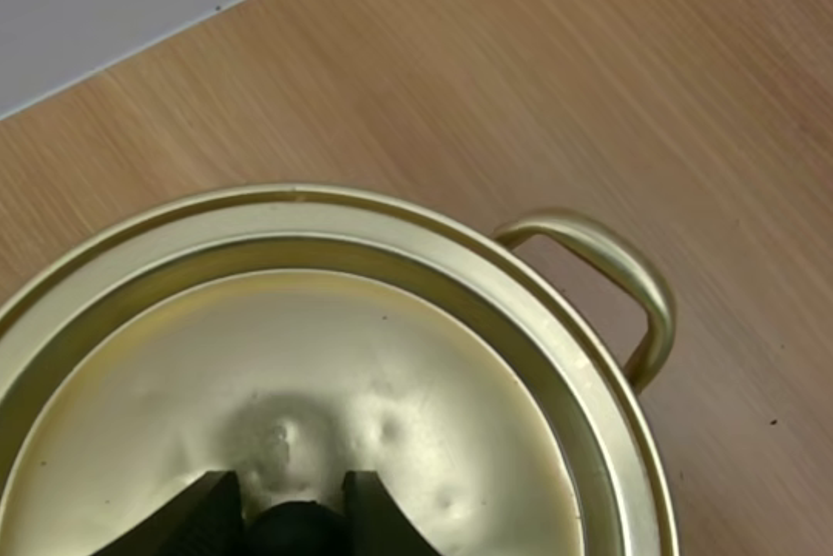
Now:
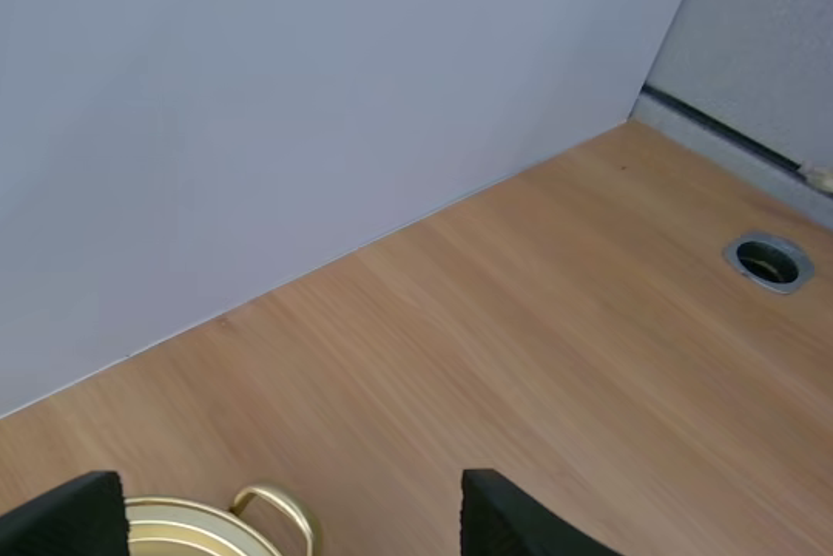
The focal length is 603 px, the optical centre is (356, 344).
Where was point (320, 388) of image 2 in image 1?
[536, 73]
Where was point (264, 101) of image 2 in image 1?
out of view
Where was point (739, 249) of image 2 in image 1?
out of view
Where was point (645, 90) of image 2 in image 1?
out of view
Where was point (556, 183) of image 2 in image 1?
out of view
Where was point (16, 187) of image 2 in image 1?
out of view
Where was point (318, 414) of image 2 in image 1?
[536, 116]
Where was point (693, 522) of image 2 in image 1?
out of view
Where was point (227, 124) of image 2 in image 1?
out of view
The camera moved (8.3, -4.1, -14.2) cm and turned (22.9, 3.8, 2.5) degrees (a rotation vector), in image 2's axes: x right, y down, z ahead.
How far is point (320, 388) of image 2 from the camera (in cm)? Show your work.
In image 1: (536, 73)
Lens distortion: small
Without the rotation = (536, 73) rotated by (-22.9, -3.8, -2.5) degrees = (473, 327)
Disparity in x = 473 - 320 = 153 px
Pixels from centre = 473 - 356 = 117 px
Depth = (focal length * move right - pixels from centre * move ahead) / disparity = (603 * 8.3 - 117 * (-14.2)) / 153 = (5004.9 - (-1661.4)) / 153 = 6666.3 / 153 = 43.6 cm
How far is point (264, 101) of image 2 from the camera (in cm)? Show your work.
In image 1: out of view, so can't triangulate
Depth: about 35.9 cm
